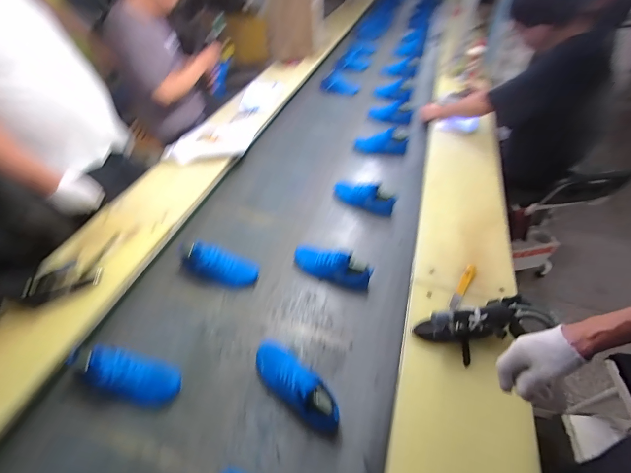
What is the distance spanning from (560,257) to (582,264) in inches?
5.03

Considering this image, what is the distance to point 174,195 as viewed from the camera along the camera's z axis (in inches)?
44.46

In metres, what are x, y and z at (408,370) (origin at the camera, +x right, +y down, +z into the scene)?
(0.214, 0.309, 0.713)

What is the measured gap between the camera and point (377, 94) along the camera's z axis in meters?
1.931

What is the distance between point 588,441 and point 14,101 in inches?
82.97

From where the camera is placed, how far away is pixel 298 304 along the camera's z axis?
0.869 metres

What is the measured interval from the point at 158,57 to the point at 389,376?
1676 mm

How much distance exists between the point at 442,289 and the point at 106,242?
99.3cm

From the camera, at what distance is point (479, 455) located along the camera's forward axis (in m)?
0.624

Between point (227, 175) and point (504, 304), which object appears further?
point (227, 175)

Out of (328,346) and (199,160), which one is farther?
(199,160)

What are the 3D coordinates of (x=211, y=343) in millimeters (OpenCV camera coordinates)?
(-269, 277, 804)

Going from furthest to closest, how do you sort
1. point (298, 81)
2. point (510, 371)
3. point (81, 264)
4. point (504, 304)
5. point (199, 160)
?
point (298, 81), point (199, 160), point (81, 264), point (504, 304), point (510, 371)

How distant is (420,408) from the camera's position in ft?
2.234

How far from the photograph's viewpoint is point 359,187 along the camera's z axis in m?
1.153

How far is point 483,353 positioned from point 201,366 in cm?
67.0

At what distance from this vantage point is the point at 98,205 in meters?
1.045

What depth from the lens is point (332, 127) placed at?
5.885ft

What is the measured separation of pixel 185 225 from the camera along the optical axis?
3.401 feet

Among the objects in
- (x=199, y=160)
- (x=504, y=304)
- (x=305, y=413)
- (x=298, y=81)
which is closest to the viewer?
(x=305, y=413)

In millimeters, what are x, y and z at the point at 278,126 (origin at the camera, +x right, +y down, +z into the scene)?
(-204, -604, 1698)

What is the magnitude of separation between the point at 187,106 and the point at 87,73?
536mm

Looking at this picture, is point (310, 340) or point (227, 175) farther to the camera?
point (227, 175)
